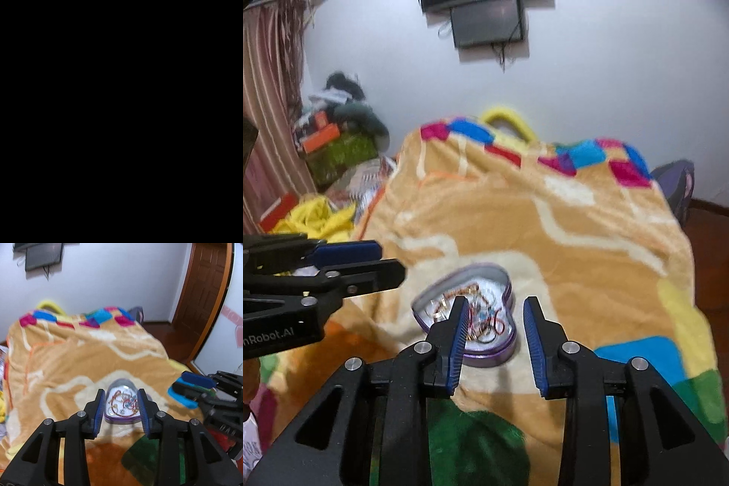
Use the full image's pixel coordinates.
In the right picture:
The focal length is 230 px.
1. i need the depth for the point at (330,352)
The camera is 17 centimetres from the point at (330,352).
2. Is the jewelry at (486,324) or the tin at (491,355) the nearer one?
The tin is closest.
3. Estimate the distance between the camera and the point at (681,225).
Its depth is about 100 centimetres.
4. depth from camera for the point at (402,96)
It's roughly 131 centimetres from the lens.
5. How much more depth does the point at (381,82) have than the point at (646,273)?
The gap is 103 centimetres.
6. So how far away from us is the point at (497,397) in this picture?
Estimated at 16 centimetres.
